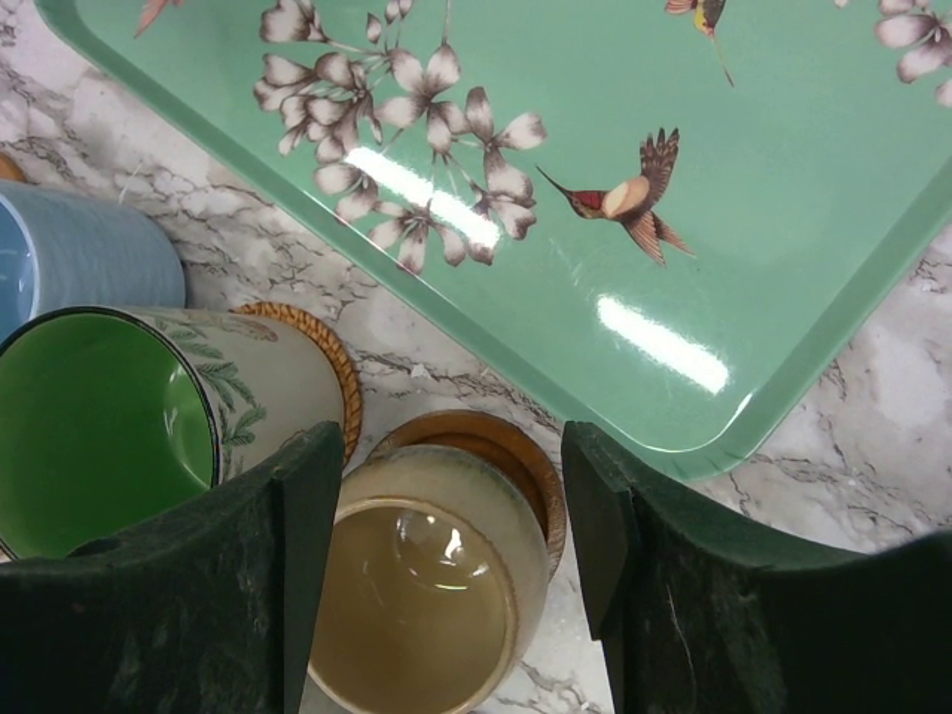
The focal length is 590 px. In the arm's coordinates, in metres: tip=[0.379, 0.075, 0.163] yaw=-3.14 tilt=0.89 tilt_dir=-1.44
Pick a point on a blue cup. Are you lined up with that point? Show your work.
Blue cup: at (70, 249)
Spot straight below the gripper: (506, 395)
Gap right in the image: about -0.175 m
Gap up in the image: about 0.065 m
Image right, in the arm's axes = (cos(yaw), sin(yaw)) = (cos(-3.14), sin(-3.14)) = (-1.000, -0.002)
Image up, in the arm's axes = (-sin(yaw), cos(yaw)) = (0.002, -1.000)
Move = gap right * image right + gap up * image up = -0.175 * (-1.000, -0.002) + 0.065 * (0.002, -1.000) = (0.175, -0.065) m
Goal = tip + move = (0.379, 0.075) + (0.175, -0.065) = (0.554, 0.010) m
Distance to move = sqrt(0.175^2 + (-0.065)^2) = 0.187 m
Lined up (within 0.02 m)? 0.187 >= 0.02, so no
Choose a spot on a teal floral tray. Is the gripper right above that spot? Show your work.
Teal floral tray: at (652, 201)
Spot straight below the gripper: (506, 395)
Gap right in the image: about 0.071 m
Gap up in the image: about 0.093 m
Image right, in the arm's axes = (cos(yaw), sin(yaw)) = (cos(-3.14), sin(-3.14)) = (-1.000, -0.002)
Image up, in the arm's axes = (-sin(yaw), cos(yaw)) = (0.002, -1.000)
Move = gap right * image right + gap up * image up = 0.071 * (-1.000, -0.002) + 0.093 * (0.002, -1.000) = (-0.071, -0.093) m
Goal = tip + move = (0.379, 0.075) + (-0.071, -0.093) = (0.308, -0.018) m
Distance to move = sqrt((-0.071)^2 + (-0.093)^2) = 0.117 m
Lined up (within 0.02 m)? 0.117 >= 0.02, so no
